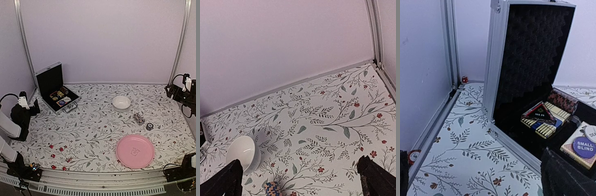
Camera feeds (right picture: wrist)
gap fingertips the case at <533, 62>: 22.9 cm
